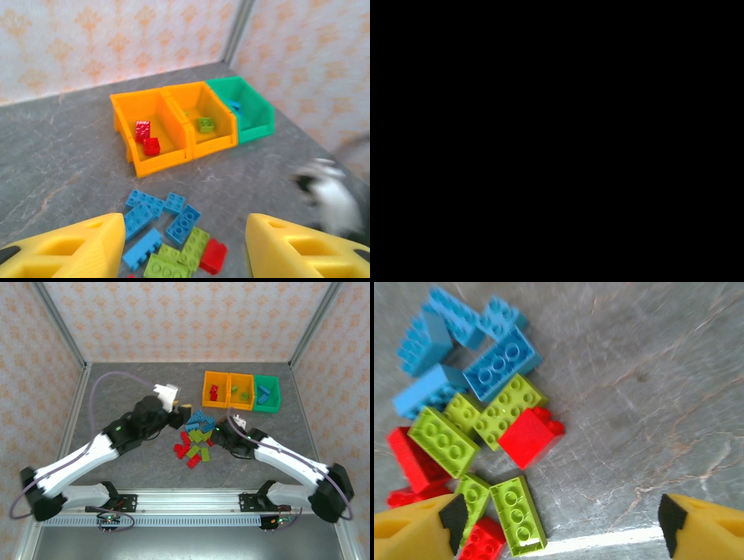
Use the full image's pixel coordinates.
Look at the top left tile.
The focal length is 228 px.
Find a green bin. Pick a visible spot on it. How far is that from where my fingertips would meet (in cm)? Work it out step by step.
Where the fingertips would meet: pixel (185, 223), depth ≈ 9.4 cm
Green bin: pixel (260, 118), depth ≈ 59.1 cm
Ahead = object depth - fingertip depth = 59.1 - 9.4 = 49.7 cm
Right of the fingertips ≈ 20.2 cm
Down from the fingertips ≈ -8.8 cm
Distance = √(ahead² + right² + down²) = √(49.7² + 20.2² + (-8.8)²) = 54.4 cm
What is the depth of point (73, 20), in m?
0.491
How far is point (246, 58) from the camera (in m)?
0.807
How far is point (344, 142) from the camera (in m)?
0.621
